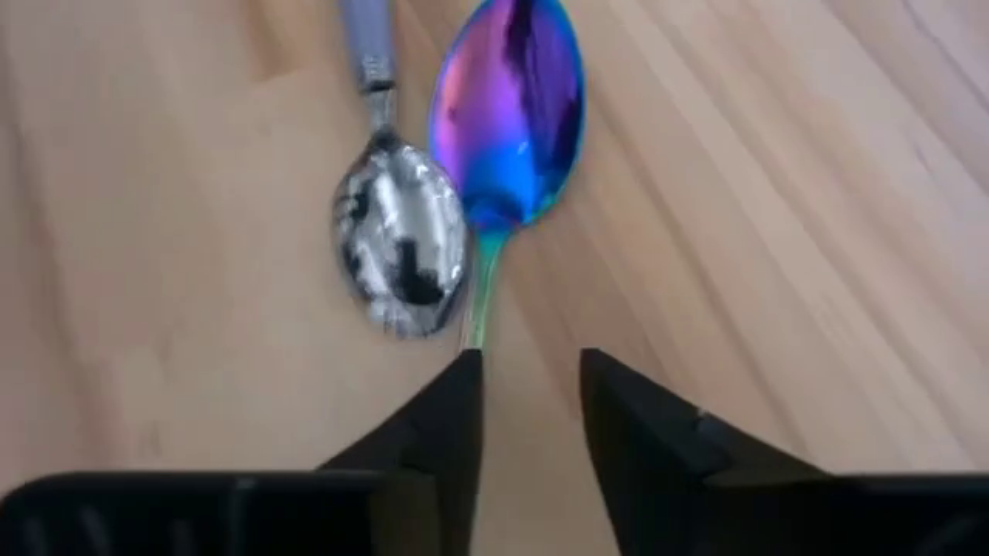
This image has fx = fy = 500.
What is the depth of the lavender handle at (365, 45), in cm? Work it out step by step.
Actual size ≈ 1.3 cm
Edges: (348, 47), (392, 44)
Apparent size = √((392 - 348)² + (47 - 44)²) = 44 px
Depth = focal length × actual size / apparent size = 500 × 1.3 / 44 = 14.8 cm
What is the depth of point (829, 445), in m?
0.129
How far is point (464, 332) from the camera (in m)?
0.135
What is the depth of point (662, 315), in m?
0.138
